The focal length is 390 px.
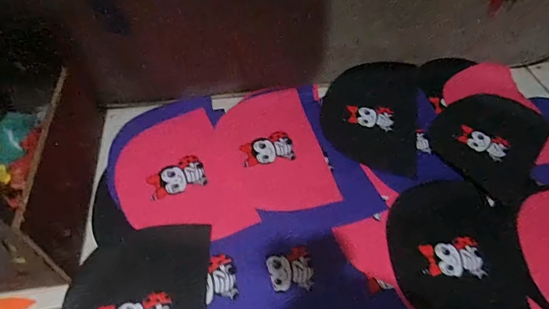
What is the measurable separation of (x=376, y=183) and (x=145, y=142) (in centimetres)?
45.4

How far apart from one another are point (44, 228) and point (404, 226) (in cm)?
57.5

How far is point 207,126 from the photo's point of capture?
2.593 ft

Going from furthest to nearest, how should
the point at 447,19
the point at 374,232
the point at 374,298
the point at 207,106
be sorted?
1. the point at 447,19
2. the point at 207,106
3. the point at 374,232
4. the point at 374,298

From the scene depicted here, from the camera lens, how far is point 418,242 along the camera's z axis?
66.0 centimetres

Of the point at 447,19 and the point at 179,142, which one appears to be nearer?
the point at 179,142

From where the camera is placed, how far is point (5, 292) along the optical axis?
1.822 ft

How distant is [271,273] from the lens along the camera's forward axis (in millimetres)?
607

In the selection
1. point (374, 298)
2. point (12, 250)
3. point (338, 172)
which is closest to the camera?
point (12, 250)

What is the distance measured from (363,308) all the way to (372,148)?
1.058ft

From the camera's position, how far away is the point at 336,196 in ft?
2.312

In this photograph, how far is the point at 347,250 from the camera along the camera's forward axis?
0.640 m

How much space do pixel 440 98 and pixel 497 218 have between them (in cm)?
30.8

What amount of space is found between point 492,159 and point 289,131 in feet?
1.374

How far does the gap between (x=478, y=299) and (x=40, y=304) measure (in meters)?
0.668

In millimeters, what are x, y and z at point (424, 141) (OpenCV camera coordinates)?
(310, -26, 794)

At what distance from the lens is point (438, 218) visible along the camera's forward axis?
2.212 ft

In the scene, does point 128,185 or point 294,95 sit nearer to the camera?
point 128,185

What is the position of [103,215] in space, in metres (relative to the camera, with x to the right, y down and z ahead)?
(-0.291, 0.103, 0.654)

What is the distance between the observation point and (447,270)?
2.064ft

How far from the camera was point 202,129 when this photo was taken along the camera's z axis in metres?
0.783

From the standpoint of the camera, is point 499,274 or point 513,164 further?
point 513,164

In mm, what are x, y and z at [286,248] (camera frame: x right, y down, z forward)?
(19, 154, 634)
